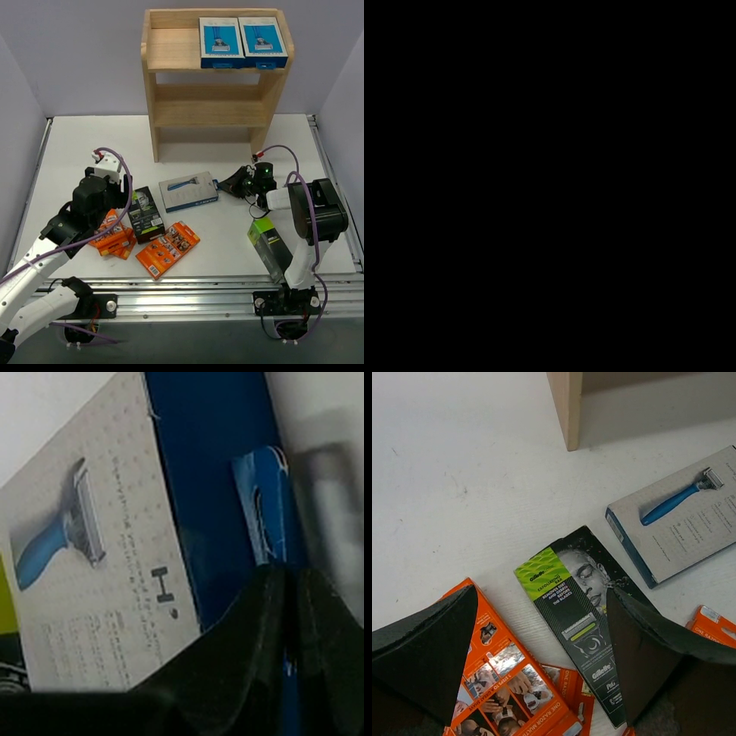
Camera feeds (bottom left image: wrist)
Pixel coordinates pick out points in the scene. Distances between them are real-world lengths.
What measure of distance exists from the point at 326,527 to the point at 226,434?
0.034m

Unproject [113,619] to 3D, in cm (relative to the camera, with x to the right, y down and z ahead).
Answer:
(-1.9, 1.8, 20.5)

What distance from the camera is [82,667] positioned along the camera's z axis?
0.241 metres

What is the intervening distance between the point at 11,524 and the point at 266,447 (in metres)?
0.149

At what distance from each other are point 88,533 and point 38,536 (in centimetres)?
5.4

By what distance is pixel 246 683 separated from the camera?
84 mm

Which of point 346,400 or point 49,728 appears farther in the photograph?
point 346,400

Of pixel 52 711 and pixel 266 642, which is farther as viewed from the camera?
pixel 266 642

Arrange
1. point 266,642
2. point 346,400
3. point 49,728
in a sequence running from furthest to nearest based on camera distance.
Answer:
point 346,400 > point 266,642 > point 49,728

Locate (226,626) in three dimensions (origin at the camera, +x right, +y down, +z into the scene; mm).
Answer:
(7, 11, 105)

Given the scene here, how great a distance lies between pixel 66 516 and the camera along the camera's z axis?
0.738 feet

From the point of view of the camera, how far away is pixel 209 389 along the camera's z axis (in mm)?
165

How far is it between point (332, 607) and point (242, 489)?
2.27 inches

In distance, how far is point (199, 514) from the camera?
0.523ft

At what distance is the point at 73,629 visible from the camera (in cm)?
24.1

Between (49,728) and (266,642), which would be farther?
(266,642)

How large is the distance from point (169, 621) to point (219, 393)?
57 millimetres

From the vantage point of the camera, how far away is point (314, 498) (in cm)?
16.7

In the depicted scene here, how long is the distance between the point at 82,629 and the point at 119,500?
0.211 ft

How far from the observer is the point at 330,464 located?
0.159 metres

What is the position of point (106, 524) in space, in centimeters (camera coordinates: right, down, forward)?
(-2.1, -0.9, 19.6)

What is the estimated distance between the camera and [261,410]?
0.170 metres

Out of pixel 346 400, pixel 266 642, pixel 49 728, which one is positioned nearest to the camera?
pixel 49 728
